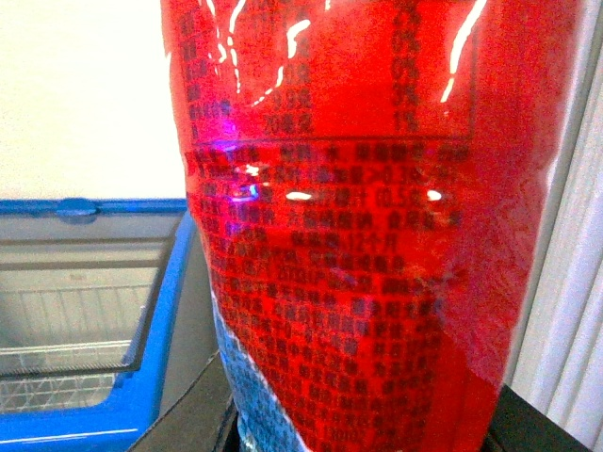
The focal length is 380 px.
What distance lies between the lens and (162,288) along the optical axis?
0.599 metres

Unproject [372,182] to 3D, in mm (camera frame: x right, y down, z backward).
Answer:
(11, -7, -58)

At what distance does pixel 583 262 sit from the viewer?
1.339 feet

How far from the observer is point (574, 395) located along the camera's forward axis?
1.462ft

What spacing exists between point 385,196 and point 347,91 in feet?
0.055

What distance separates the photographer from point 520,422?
0.211ft

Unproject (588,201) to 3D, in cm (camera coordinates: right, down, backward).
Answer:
(30.8, -3.1, -39.9)

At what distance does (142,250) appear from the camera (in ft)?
2.342

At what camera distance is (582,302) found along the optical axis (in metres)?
0.420

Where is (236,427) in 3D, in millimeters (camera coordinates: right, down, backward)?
(-12, 36, -68)

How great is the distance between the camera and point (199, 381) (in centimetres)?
7.1

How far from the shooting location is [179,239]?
729 mm

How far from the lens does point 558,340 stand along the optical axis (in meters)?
0.448
